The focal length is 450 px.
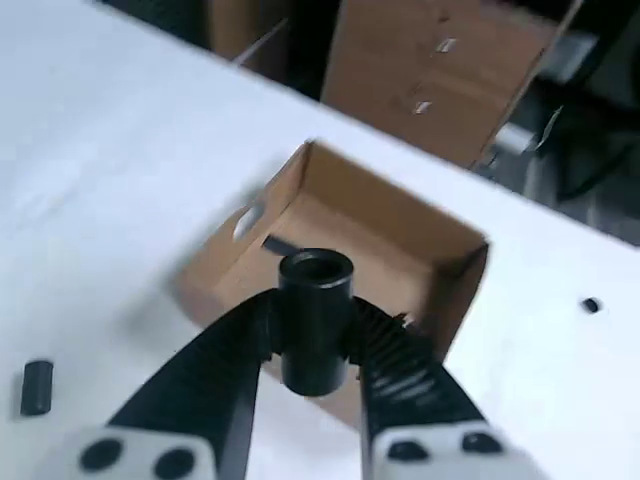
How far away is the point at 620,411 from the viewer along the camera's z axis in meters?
0.379

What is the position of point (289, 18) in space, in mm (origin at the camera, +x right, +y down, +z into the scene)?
(-127, -723, 1476)

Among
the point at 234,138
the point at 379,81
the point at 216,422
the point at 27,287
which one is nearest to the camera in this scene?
the point at 216,422

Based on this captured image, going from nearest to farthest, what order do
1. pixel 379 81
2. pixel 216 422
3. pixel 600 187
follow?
pixel 216 422
pixel 379 81
pixel 600 187

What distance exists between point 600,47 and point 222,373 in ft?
7.594

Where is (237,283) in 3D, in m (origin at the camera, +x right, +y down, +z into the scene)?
(-0.076, 0.036, 0.378)

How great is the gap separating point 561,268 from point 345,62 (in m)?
1.074

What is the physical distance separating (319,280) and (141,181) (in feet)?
1.148

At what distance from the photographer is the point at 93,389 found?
31.2 centimetres

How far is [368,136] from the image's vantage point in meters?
0.519

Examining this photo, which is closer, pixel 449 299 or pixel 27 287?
pixel 27 287

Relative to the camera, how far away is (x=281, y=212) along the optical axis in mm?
430

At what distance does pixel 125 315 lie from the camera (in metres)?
0.346

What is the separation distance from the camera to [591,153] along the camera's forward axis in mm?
1862

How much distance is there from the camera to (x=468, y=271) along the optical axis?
40.7 centimetres

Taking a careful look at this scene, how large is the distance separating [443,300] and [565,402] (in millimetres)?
126

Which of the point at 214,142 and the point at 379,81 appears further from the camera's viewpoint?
the point at 379,81

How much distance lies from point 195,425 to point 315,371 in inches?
2.18

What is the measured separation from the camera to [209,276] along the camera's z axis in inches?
14.00

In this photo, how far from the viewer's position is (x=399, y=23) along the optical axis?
4.046 ft

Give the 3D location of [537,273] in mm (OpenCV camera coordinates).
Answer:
(208, 33, 449)

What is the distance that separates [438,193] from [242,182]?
0.684 feet

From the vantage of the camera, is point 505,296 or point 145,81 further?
point 145,81
